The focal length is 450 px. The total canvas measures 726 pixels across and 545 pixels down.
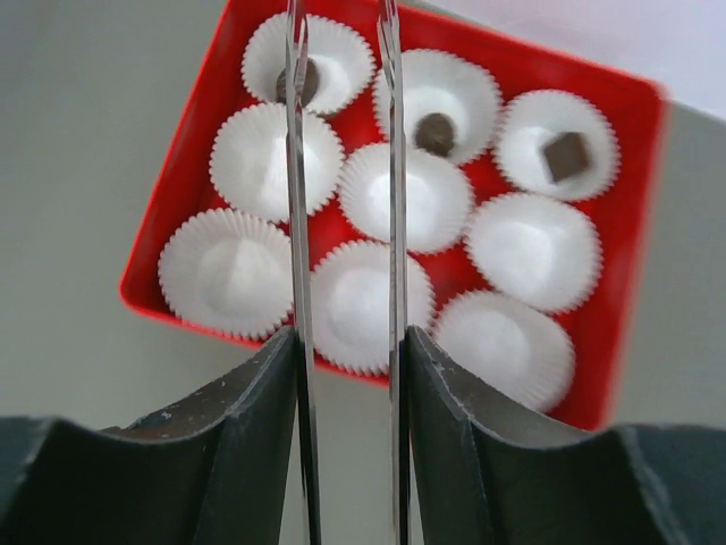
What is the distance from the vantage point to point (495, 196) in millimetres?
287

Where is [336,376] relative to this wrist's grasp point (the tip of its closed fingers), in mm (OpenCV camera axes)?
(-13, 41, 124)

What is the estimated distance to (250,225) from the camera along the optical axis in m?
0.259

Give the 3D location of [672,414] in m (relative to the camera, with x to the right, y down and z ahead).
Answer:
(0.196, 0.088, 0.279)

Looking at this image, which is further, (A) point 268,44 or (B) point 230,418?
(A) point 268,44

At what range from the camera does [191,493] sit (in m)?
0.053

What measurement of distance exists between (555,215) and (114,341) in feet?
0.923

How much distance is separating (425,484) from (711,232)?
12.21 inches

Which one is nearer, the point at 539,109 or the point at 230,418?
the point at 230,418

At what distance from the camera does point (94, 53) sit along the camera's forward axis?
0.296 meters

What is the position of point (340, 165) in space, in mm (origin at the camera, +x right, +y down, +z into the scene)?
(-13, -66, 266)

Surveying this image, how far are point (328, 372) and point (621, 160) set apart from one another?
22.0cm

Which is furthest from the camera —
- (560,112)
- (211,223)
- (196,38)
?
(196,38)

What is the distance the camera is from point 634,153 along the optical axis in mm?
255

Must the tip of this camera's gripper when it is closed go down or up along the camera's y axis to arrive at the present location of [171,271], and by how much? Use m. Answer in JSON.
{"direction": "up", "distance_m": 0.023}

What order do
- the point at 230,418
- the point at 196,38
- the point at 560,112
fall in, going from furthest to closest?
1. the point at 196,38
2. the point at 560,112
3. the point at 230,418

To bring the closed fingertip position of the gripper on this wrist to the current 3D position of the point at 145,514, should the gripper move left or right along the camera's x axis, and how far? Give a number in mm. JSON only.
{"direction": "left", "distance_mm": 19}

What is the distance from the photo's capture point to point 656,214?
0.299 m

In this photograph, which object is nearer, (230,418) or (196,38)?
(230,418)

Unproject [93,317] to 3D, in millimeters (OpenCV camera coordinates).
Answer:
(-166, 25, 271)

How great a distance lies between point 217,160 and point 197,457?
0.236m

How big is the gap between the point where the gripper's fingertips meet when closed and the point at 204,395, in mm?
67

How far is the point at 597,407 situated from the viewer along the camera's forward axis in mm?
223

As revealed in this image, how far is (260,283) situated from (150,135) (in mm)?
125

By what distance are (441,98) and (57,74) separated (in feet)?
0.836

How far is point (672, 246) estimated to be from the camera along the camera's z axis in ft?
0.971

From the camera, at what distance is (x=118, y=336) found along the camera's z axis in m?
0.270
